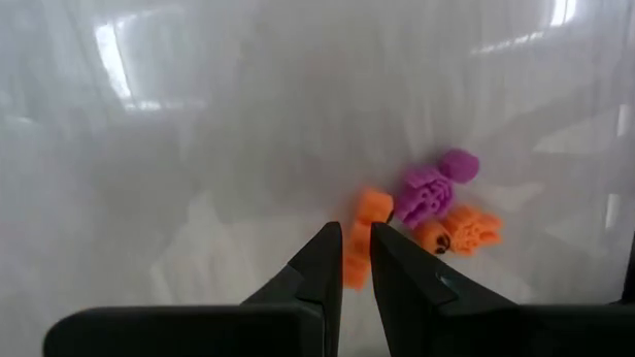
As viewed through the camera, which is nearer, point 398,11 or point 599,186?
point 398,11

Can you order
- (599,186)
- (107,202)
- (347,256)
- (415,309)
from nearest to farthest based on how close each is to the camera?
(415,309)
(107,202)
(347,256)
(599,186)

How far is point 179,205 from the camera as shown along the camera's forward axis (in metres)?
0.097

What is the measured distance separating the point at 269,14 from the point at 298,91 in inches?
0.85

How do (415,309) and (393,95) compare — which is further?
(393,95)

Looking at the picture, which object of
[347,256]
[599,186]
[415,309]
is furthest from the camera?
[599,186]

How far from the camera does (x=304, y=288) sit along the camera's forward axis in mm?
65

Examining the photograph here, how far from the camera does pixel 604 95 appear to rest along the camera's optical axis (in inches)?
5.22

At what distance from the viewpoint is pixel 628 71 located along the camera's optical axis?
133mm

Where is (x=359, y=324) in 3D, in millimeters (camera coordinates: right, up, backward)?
(16, -55, -126)

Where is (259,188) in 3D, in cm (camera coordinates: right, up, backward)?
(-1.8, -0.3, -10.2)

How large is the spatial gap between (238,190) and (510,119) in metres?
0.101

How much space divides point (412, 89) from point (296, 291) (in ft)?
0.250

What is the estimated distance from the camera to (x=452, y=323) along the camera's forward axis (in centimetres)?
5.1

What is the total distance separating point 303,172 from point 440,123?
2.00 inches

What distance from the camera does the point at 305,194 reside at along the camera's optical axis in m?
0.107

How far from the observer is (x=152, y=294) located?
0.332ft

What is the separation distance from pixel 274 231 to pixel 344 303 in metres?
0.040

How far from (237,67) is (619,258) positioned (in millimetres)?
199

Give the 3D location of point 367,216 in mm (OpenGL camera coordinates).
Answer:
(17, -13, -111)

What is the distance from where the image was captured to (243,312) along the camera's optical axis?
0.036 m

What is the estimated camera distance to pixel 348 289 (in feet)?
0.396
